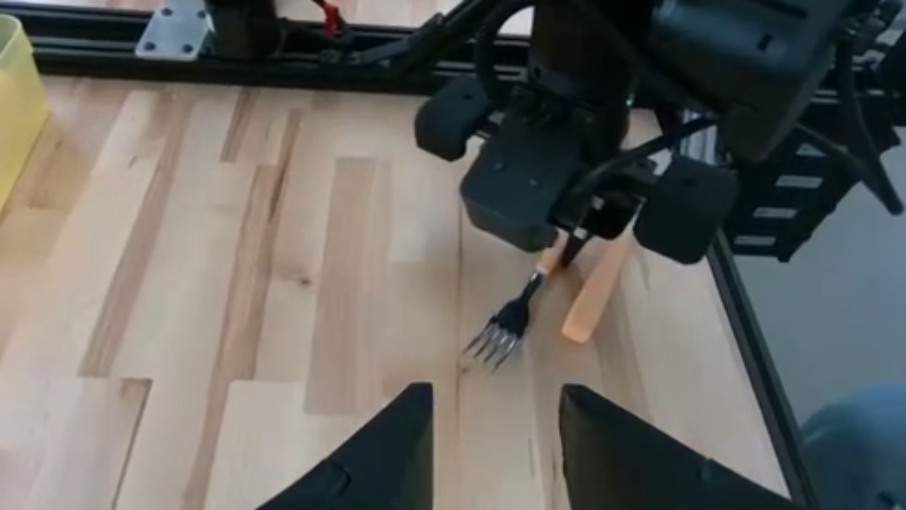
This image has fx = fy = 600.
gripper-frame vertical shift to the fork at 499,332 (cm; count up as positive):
-9
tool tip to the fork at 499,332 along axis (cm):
25
